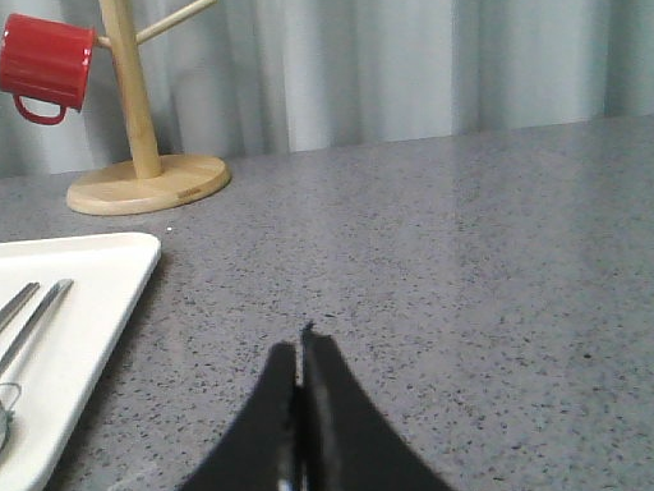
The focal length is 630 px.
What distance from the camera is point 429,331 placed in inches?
12.67

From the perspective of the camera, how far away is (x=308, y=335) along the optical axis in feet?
1.061

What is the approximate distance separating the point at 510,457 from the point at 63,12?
57.0 centimetres

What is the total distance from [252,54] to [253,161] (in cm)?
11.0

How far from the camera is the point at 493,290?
356 millimetres

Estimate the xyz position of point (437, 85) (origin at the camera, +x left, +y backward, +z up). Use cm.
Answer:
(-11.3, -64.7, 16.5)

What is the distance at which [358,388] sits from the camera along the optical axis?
0.096 metres

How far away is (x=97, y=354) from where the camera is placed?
29.8 centimetres

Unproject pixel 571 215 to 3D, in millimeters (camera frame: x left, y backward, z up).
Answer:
(-168, -447, 21)

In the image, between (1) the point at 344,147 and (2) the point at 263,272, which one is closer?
(2) the point at 263,272

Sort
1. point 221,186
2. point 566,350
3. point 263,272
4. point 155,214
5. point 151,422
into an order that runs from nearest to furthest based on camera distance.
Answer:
point 151,422 → point 566,350 → point 263,272 → point 155,214 → point 221,186

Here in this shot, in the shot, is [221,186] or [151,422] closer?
[151,422]

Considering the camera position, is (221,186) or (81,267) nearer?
(81,267)

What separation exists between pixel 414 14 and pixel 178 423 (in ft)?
1.591

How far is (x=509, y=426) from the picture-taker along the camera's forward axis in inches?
10.09

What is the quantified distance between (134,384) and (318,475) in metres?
0.236

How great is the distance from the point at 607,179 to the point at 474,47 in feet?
0.696

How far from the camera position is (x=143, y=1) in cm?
59.9

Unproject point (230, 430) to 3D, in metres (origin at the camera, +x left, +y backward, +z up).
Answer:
(0.013, -0.084, -0.024)

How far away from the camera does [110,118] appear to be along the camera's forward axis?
65.6cm

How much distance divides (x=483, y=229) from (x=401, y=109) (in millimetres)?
262

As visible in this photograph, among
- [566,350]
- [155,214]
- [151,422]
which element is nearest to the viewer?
[151,422]

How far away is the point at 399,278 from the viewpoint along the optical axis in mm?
379
